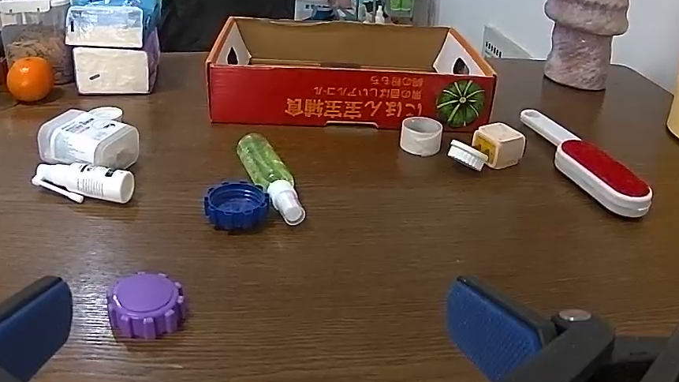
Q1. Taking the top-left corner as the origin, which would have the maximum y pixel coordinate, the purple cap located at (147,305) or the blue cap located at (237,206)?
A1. the purple cap

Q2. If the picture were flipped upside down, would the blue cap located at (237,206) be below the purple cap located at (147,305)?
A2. yes

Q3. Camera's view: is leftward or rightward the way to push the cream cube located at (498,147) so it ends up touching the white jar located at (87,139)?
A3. leftward

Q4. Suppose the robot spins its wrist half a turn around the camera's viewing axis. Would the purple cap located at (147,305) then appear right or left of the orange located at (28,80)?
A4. left

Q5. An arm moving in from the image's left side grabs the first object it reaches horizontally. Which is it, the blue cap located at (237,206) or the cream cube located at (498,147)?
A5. the blue cap

